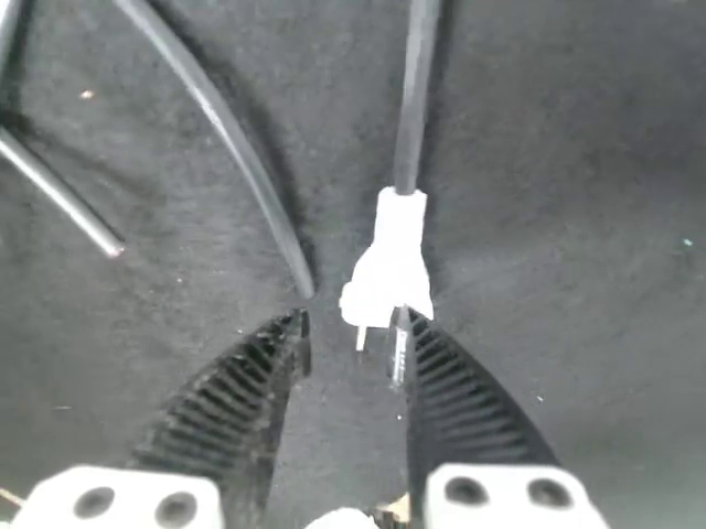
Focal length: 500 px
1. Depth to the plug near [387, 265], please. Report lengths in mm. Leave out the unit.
127
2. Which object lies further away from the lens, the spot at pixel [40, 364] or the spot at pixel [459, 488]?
spot at pixel [40, 364]
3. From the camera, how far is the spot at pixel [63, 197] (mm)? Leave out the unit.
118
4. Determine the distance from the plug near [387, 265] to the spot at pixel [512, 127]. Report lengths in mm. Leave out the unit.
43
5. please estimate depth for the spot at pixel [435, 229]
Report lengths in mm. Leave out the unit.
130
